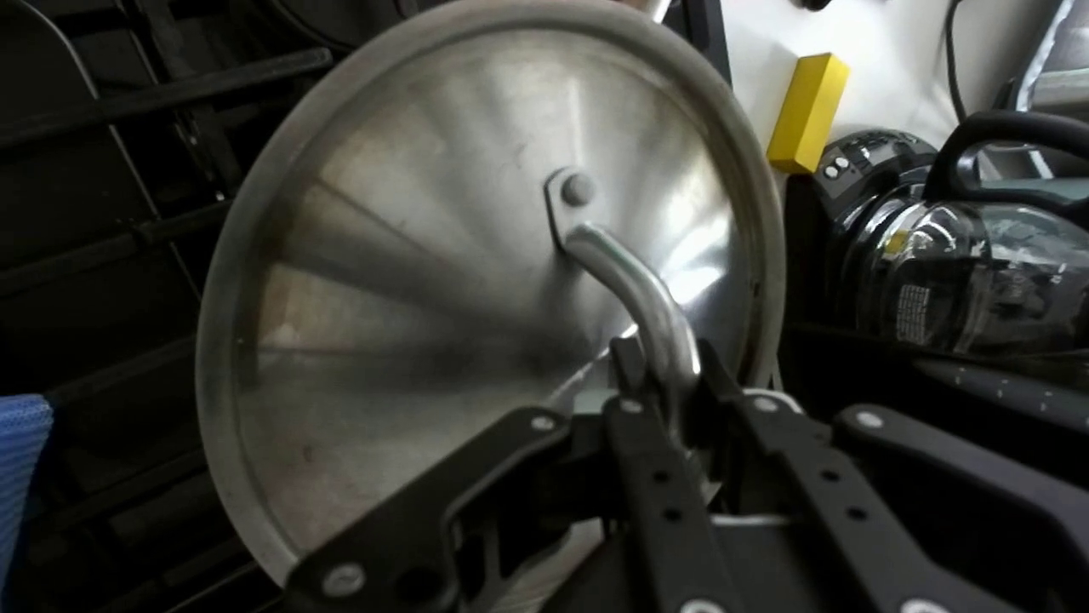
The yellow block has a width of 3.7 centimetres.
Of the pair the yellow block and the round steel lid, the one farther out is the yellow block.
